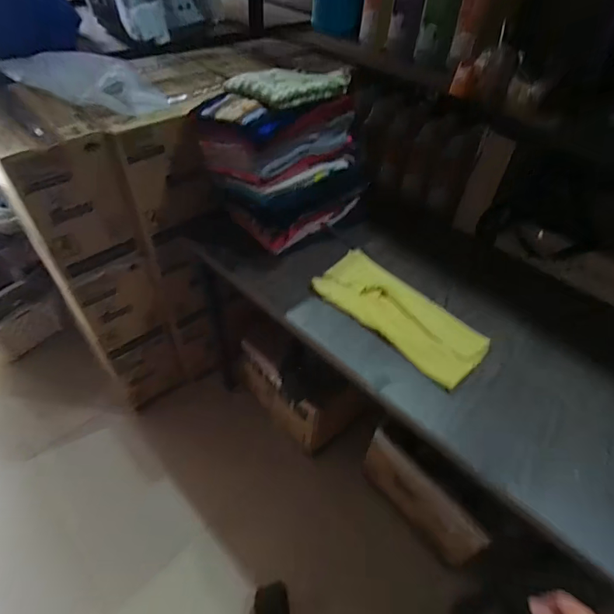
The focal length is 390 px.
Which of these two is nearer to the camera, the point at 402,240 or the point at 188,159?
the point at 188,159

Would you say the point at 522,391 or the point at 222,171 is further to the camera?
the point at 222,171

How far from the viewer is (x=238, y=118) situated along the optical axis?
0.834 meters

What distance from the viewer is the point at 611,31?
0.861m

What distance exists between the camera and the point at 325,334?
87.7 cm

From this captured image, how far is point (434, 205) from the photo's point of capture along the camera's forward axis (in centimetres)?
156.8

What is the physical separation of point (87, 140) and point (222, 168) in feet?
0.955

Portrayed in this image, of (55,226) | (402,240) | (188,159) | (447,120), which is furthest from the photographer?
(447,120)

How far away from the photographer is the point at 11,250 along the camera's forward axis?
1.471m

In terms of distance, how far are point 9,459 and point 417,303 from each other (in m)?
1.873

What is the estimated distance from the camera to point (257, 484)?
163.3 centimetres

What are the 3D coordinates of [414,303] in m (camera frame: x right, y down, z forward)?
(0.240, -0.009, 0.884)

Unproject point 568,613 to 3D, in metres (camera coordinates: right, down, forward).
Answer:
(0.303, 0.355, 0.455)

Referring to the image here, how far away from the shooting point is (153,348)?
1519 millimetres

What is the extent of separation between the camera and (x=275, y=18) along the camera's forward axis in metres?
1.526

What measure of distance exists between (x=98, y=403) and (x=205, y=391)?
0.678 m

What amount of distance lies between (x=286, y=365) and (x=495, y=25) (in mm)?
1116

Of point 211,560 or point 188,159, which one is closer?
point 188,159

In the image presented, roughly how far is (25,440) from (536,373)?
6.663ft

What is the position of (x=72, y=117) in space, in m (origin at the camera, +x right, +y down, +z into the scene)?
(-0.546, -0.440, 0.914)

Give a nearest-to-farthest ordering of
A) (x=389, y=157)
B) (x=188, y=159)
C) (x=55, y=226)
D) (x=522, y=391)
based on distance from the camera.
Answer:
(x=522, y=391) → (x=55, y=226) → (x=188, y=159) → (x=389, y=157)

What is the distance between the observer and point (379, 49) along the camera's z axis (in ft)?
4.600

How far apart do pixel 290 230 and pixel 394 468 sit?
2.699 feet
